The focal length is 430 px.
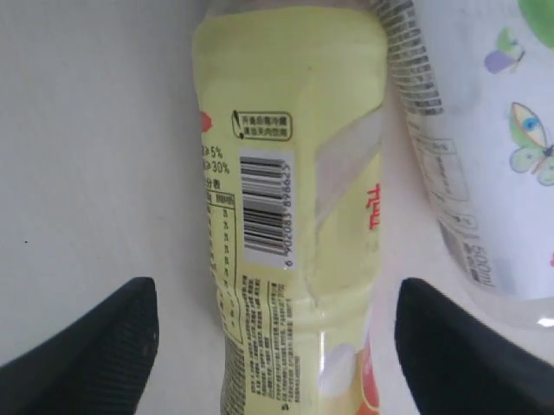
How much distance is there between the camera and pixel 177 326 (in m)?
0.210

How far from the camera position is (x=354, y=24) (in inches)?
4.55

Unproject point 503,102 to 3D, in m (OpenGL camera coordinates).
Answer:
(0.058, 0.022, -0.110)

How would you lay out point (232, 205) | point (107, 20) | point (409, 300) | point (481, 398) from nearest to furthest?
point (481, 398)
point (409, 300)
point (232, 205)
point (107, 20)

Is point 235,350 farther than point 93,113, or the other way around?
point 93,113

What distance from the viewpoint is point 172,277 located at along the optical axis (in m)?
0.203

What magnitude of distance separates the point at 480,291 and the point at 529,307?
1.4 centimetres

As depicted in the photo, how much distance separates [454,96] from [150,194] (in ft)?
0.434

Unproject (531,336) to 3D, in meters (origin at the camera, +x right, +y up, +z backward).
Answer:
(0.117, -0.067, -0.197)

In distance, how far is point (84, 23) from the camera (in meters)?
0.174

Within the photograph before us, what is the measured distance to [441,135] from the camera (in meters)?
0.122

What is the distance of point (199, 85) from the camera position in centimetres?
12.7

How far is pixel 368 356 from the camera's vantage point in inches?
6.14

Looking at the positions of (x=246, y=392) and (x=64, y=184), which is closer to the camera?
(x=246, y=392)

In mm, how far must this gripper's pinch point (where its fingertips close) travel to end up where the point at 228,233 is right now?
27

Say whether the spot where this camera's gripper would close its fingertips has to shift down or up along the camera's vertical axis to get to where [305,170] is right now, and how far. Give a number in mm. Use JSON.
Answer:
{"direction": "up", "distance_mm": 37}

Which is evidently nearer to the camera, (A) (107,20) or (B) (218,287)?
(B) (218,287)

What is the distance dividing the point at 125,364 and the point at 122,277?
115 millimetres

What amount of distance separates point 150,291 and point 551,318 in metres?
0.115

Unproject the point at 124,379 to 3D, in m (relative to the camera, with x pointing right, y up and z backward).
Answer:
(-0.034, -0.043, -0.097)

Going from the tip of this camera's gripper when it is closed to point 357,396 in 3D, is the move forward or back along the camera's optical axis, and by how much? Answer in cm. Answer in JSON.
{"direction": "forward", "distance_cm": 3.0}

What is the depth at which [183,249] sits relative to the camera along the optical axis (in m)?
0.199

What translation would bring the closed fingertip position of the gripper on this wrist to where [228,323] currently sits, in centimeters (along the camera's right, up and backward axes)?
(-1.5, -1.4, -2.6)

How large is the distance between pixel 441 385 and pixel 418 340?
0.040 feet

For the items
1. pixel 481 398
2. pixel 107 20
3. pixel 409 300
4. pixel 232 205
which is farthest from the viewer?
pixel 107 20

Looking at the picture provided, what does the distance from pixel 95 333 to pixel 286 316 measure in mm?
61

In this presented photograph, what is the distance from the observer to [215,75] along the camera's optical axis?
0.395 ft
